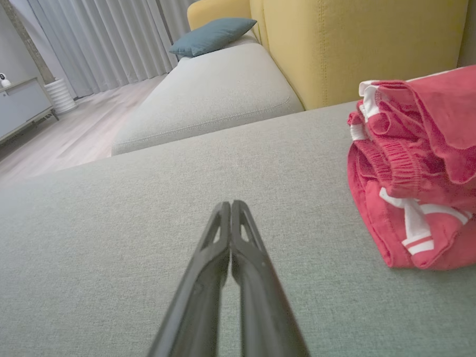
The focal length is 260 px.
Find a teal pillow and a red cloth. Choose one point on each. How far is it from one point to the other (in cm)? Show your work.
Teal pillow: pixel (224, 30), depth ≈ 159.9 cm
Red cloth: pixel (455, 160), depth ≈ 16.2 cm
Offset in the image plane ≈ 98.4 cm
Depth offset = 159.9 - 16.2 = 143.7 cm
Total distance = √(offset in the image plane² + depth offset²) = √(98.4² + 143.7²) = 174.2 cm
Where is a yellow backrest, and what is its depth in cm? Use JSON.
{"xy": [350, 30], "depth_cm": 49.5}
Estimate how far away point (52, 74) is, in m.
3.12
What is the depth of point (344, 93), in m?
0.57
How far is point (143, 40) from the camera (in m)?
3.42
